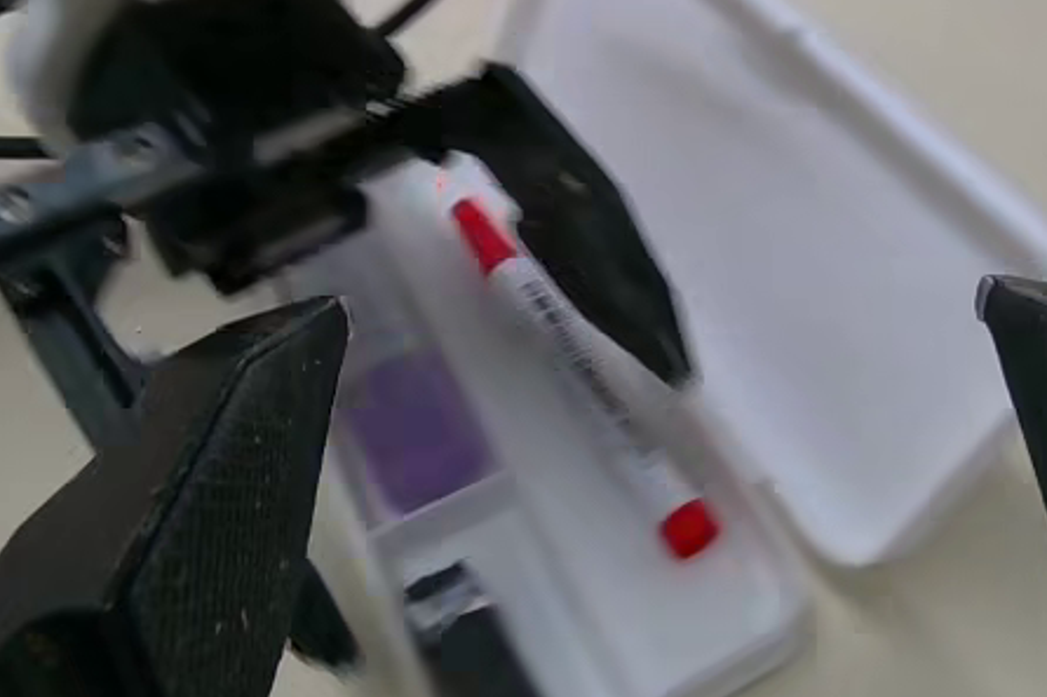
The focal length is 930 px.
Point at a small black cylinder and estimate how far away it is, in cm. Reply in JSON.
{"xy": [480, 665], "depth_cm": 19.8}
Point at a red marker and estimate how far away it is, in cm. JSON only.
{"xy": [573, 369], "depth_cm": 25.2}
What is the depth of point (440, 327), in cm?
26.1
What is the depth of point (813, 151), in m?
0.207
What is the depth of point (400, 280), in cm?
27.2
